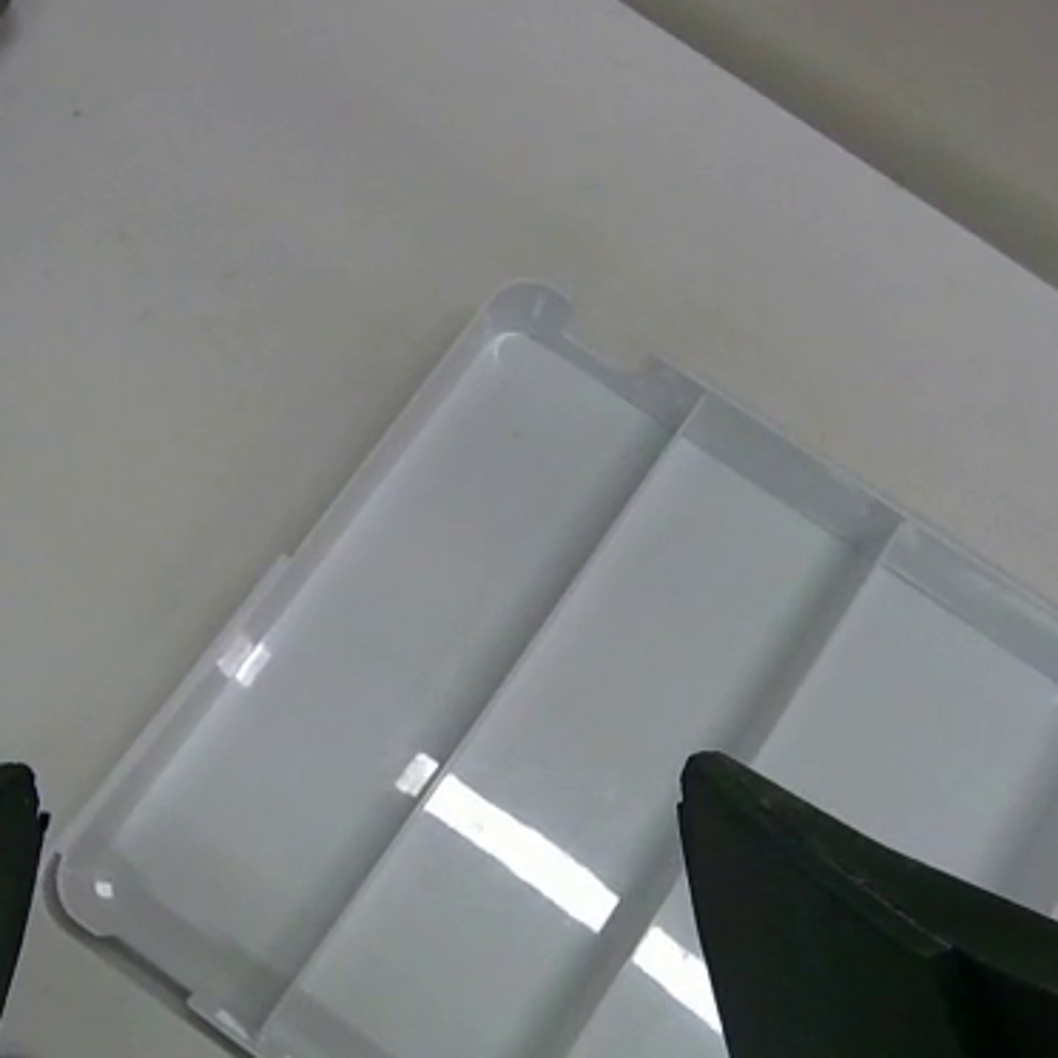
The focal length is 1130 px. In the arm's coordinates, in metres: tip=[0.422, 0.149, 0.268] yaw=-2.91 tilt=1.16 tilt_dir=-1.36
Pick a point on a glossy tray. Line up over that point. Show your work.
Glossy tray: at (388, 831)
Going straight down, the gripper lands at: (349, 895)
Offset right in the picture ≈ 0.013 m
Offset up in the picture ≈ 0.021 m
Picture right, in the arm's axes = (cos(yaw), sin(yaw)) = (cos(-2.91), sin(-2.91)) = (-0.973, -0.230)
Picture up, in the arm's axes = (-sin(yaw), cos(yaw)) = (0.230, -0.973)
Move = offset right × picture right + offset up × picture up = 0.013 × (-0.973, -0.230) + 0.021 × (0.230, -0.973) = (-0.008, -0.023) m
New position = tip + move = (0.422, 0.149) + (-0.008, -0.023) = (0.414, 0.126) m
Length of the move = √((-0.008)² + (-0.023)²) = 0.024 m
Lined up before moving (within 0.02 m)? 0.024 ≥ 0.02, so no
